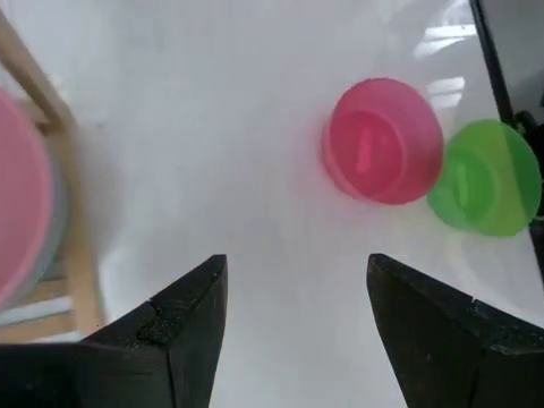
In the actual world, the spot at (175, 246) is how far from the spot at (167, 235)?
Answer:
Around 1.2 cm
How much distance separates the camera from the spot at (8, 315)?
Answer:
Around 27.2 cm
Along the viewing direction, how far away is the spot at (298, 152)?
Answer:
Around 36.7 cm
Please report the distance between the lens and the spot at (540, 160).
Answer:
Around 42.7 cm
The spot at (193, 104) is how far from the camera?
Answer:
Around 34.3 cm
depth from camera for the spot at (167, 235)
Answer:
Around 32.0 cm
